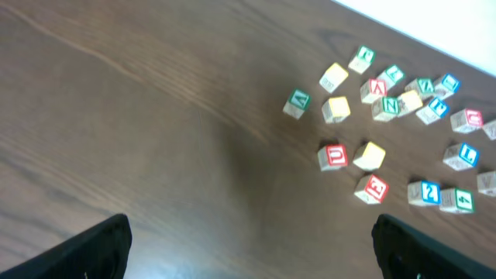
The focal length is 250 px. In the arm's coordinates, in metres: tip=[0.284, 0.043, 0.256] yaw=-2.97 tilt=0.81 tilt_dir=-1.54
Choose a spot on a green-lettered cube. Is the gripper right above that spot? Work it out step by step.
Green-lettered cube: at (362, 60)
Going straight down, the gripper lands at: (218, 229)
Offset right in the picture ≈ 0.231 m
Offset up in the picture ≈ 0.280 m
Picture right, in the arm's axes = (cos(yaw), sin(yaw)) = (cos(-2.97), sin(-2.97)) = (-0.985, -0.171)
Picture up, in the arm's axes = (-sin(yaw), cos(yaw)) = (0.171, -0.985)
Move = offset right × picture right + offset up × picture up = 0.231 × (-0.985, -0.171) + 0.280 × (0.171, -0.985) = (-0.180, -0.315) m
Target = tip + move = (0.284, 0.043) + (-0.180, -0.315) = (0.104, -0.272) m
Distance to move = √((-0.180)² + (-0.315)²) = 0.363 m
Lined up (within 0.02 m)? 0.363 ≥ 0.02, so no
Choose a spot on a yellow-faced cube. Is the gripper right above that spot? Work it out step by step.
Yellow-faced cube: at (370, 154)
Going straight down, the gripper lands at: (218, 229)
Offset right in the picture ≈ 0.218 m
Offset up in the picture ≈ 0.108 m
Picture right, in the arm's axes = (cos(yaw), sin(yaw)) = (cos(-2.97), sin(-2.97)) = (-0.985, -0.171)
Picture up, in the arm's axes = (-sin(yaw), cos(yaw)) = (0.171, -0.985)
Move = offset right × picture right + offset up × picture up = 0.218 × (-0.985, -0.171) + 0.108 × (0.171, -0.985) = (-0.196, -0.144) m
Target = tip + move = (0.284, 0.043) + (-0.196, -0.144) = (0.088, -0.101) m
Distance to move = √((-0.196)² + (-0.144)²) = 0.243 m
Lined up (within 0.02 m)? 0.243 ≥ 0.02, so no
